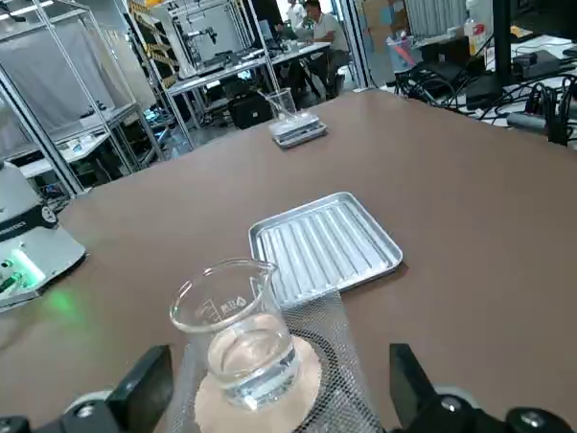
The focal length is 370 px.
Do I correct left or right to get aligned with the ribbed silver tray at pixel 327,245?
=> Right
How far does the TCP still need to travel forward to reach the level of the ribbed silver tray at pixel 327,245? A rough figure will do. Don't use digits.
=> Forty-one centimetres
